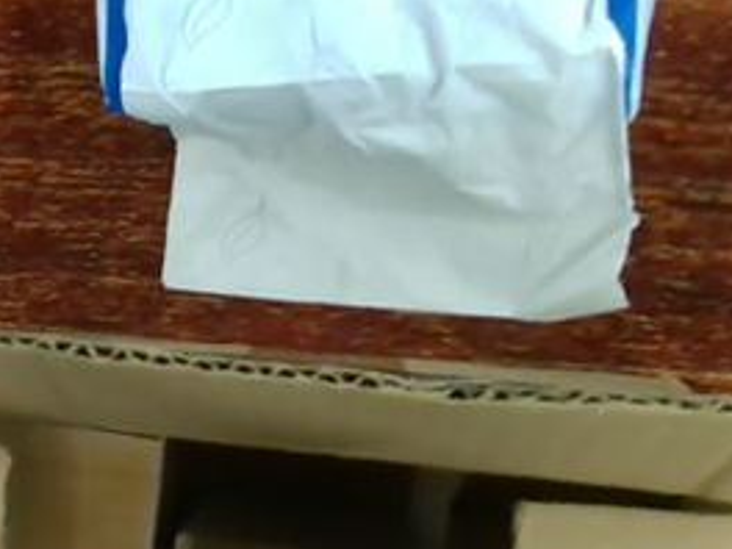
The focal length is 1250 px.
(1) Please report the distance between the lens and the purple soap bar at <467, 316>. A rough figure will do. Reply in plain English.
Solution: I can't answer that: there isn't a purple soap bar in the photo.
(2) i need the depth for pixel <691, 201>
A rough figure will do. Reply in plain English.
Solution: Pixel <691, 201> appears at a camera distance of 384 mm.
(3) the depth at pixel <722, 115>? A rough figure will do. Reply in plain English.
Solution: As far as I can tell, pixel <722, 115> is 383 mm from the camera.
(4) Looking at this photo, what's the depth of the blue-and-white tissue packet at <392, 45>? A rough figure will do. Reply in plain English.
Solution: In camera coordinates, the blue-and-white tissue packet at <392, 45> has a depth of 332 mm.
